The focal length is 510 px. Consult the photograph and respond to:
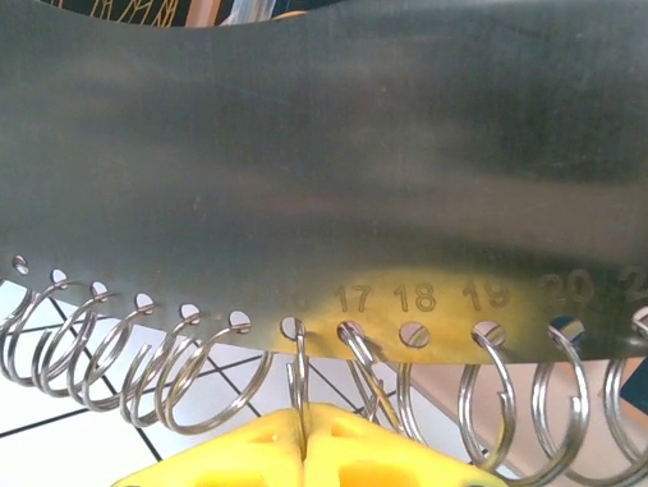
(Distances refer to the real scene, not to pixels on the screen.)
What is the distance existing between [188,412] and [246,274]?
345 millimetres

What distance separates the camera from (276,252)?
95mm

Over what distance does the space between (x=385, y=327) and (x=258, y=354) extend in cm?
43.2

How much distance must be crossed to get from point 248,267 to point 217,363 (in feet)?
1.304

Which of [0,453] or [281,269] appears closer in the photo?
[281,269]

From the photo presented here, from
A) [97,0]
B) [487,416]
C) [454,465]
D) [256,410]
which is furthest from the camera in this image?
[97,0]

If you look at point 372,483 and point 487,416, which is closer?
point 372,483

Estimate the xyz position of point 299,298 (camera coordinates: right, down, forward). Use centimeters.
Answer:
(-0.5, 1.1, 9.7)

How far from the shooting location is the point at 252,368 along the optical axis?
48.6cm

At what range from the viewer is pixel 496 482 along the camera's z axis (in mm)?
65

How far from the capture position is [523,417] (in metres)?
0.526

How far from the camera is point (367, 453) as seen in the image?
0.237ft

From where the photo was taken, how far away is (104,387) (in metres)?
0.390

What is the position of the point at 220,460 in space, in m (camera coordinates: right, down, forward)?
(-0.015, 0.031, 0.070)

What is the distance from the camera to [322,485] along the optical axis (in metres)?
0.064

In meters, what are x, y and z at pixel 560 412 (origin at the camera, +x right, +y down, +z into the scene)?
(0.231, 0.165, 0.503)

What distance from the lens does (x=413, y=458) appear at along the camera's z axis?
71mm

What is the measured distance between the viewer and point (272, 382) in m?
0.478

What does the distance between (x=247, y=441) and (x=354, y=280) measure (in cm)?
3.4

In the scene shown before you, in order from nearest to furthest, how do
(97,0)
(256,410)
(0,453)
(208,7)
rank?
1. (0,453)
2. (256,410)
3. (97,0)
4. (208,7)

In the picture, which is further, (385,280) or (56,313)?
(56,313)

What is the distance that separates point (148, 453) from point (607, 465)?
41.6 cm

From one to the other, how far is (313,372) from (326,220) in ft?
1.467
